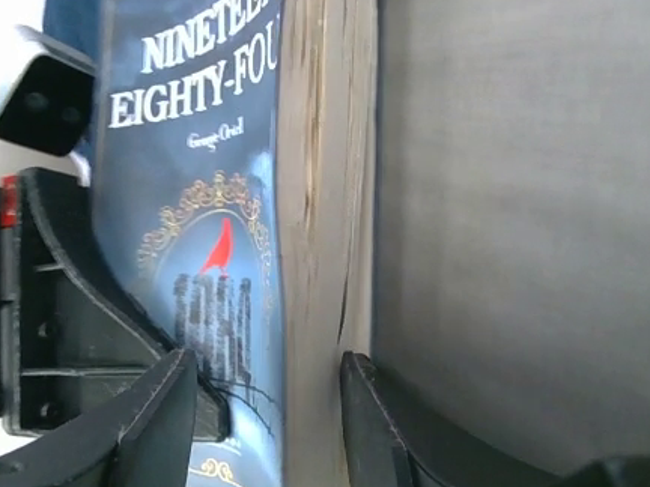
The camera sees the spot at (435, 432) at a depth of 3.6 inches.
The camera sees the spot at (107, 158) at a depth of 8.6 inches.
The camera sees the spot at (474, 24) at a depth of 4.7 inches.
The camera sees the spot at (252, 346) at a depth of 6.3 inches.
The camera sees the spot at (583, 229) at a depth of 3.7 inches.
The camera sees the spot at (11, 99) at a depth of 9.2 inches.
